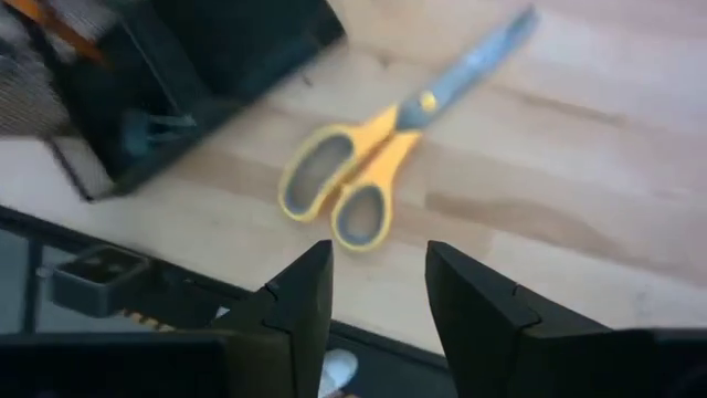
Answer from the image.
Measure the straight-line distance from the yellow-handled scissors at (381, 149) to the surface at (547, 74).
11 cm
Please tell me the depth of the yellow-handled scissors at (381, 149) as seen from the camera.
23 cm
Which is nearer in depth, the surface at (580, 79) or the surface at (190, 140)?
The surface at (580, 79)
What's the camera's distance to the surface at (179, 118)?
25 cm
